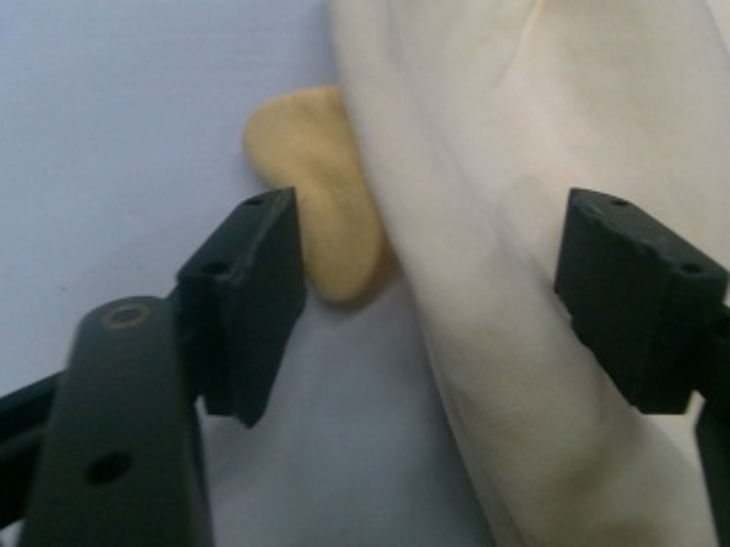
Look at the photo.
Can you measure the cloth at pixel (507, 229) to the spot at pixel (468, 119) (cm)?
2.7

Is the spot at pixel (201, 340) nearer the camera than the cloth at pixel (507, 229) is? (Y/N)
Y.

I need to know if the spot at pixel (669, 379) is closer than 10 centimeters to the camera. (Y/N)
Y.

